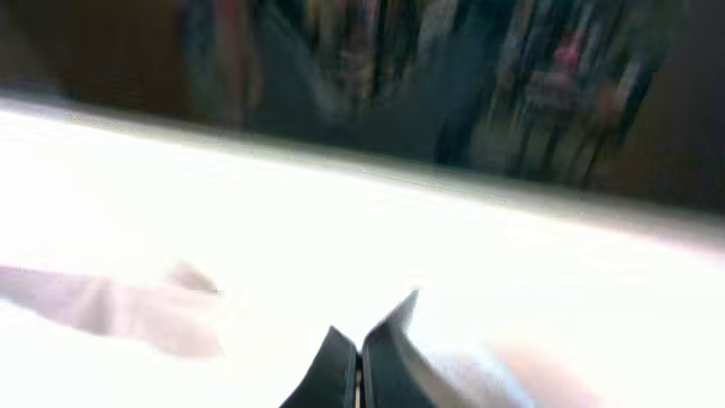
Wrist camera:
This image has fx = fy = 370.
Distance of the spot at (214, 203) from camera < 10 inches?
Nope.
Range to the spot at (352, 223) in inches? Roughly is fine.
18 inches.
The spot at (395, 158) is how far from the camera in inches? Roughly is fine.
21 inches.
How far is the spot at (462, 204) from me, looking through this camera in inches? Roughly is fine.
17 inches.
I'm trying to figure out how much farther back the spot at (492, 256) is than the spot at (325, 367). Any idea in inches? Roughly is fine.
14 inches.
